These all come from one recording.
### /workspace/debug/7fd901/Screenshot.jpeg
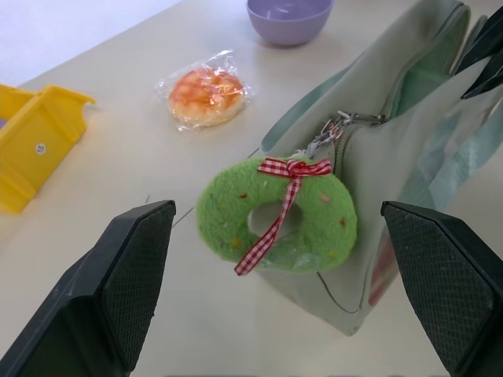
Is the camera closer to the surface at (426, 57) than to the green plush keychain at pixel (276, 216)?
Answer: no
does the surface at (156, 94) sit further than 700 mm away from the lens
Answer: no
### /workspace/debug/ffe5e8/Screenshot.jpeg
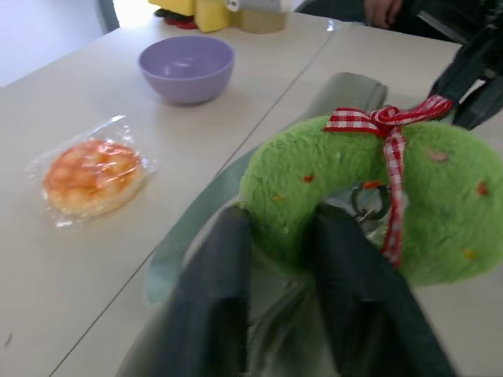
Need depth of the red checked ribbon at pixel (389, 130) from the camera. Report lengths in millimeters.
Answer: 90 mm
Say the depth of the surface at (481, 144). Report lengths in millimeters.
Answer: 83 mm
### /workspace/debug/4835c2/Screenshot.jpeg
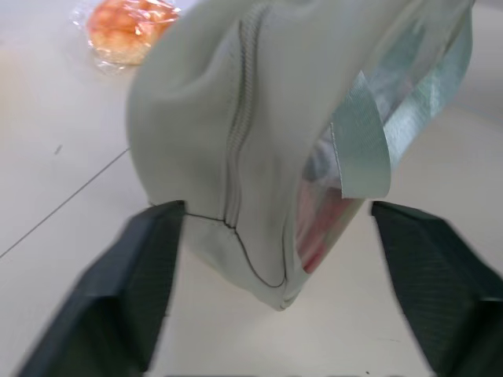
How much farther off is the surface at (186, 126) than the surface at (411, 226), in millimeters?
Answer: 26 mm
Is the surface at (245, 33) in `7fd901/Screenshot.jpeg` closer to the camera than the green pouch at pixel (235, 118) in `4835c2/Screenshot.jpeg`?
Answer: no
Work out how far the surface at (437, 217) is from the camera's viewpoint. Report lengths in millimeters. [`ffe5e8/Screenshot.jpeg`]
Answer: 80 mm
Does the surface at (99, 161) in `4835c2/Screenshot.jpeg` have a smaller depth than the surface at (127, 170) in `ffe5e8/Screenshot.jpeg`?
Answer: yes
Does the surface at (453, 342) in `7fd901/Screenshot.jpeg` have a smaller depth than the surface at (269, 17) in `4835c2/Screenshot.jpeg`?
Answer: yes
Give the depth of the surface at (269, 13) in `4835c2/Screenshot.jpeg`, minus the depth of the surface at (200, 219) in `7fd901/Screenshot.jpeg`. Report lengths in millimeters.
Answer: -44 mm
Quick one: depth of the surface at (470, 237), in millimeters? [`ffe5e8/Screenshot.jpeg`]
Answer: 76 mm
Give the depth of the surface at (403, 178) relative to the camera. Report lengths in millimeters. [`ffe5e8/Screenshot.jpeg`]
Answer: 86 mm
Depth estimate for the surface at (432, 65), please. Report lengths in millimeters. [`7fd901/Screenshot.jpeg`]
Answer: 188 mm
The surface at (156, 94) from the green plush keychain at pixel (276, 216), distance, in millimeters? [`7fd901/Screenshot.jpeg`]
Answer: 360 mm
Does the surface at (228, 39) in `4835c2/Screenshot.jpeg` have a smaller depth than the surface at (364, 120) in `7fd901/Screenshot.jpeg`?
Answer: yes
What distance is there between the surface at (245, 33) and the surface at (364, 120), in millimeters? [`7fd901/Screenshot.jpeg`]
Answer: 419 mm
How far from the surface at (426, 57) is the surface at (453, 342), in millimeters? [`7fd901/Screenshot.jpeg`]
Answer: 177 mm
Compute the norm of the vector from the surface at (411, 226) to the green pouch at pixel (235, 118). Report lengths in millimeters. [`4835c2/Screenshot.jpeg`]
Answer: 61 mm
